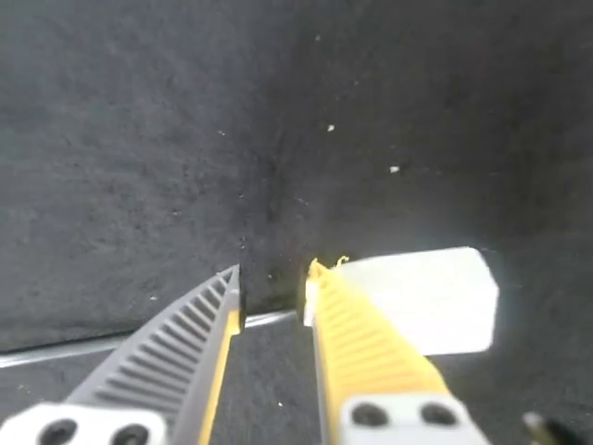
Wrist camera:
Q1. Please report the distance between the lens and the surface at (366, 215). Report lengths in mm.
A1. around 132 mm

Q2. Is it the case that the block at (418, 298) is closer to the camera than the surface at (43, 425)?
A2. no

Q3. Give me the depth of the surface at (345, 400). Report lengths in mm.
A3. around 75 mm

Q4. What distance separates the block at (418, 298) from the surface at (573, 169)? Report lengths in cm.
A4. around 6.0 cm

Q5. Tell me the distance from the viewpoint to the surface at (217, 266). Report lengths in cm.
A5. around 14.1 cm

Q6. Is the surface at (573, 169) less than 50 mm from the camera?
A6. no

